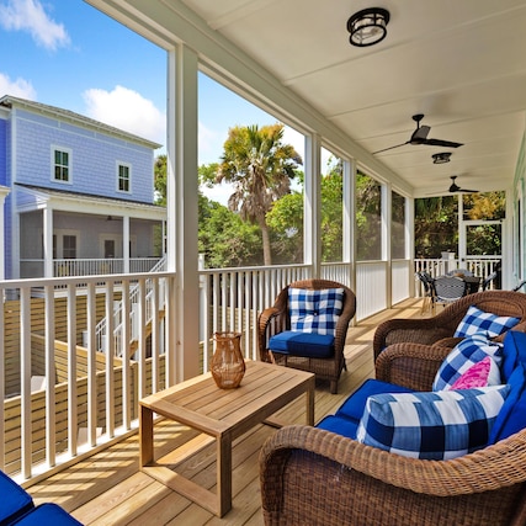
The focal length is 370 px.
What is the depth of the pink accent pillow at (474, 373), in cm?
129.2
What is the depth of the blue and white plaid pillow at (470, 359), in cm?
150.2
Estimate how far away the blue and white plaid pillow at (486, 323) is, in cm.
225.2
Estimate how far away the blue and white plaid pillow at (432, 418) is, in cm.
93.0
